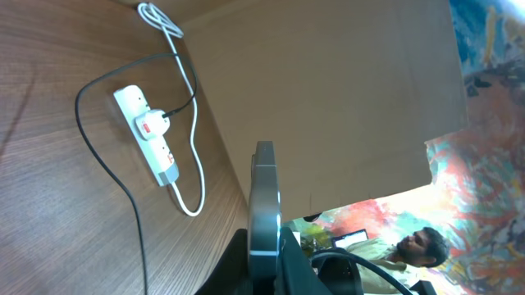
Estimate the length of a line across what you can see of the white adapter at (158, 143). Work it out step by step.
Real span ≈ 20.3 cm
Opposite edges: (129, 85), (176, 179)
Span in pixels = √((176 − 129)² + (179 − 85)²) = 105 px
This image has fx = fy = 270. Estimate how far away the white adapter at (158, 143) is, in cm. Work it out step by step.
Depth = focal length × real span ÷ span in pixels = 270 × 20.3 ÷ 105 = 52.2 cm
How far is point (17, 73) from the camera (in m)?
0.326
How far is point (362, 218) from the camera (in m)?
2.479
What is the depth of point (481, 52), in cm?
191.9
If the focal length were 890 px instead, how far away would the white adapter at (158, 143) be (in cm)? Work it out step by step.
Depth = focal length × real span ÷ span in pixels = 890 × 20.3 ÷ 105 = 172.1 cm
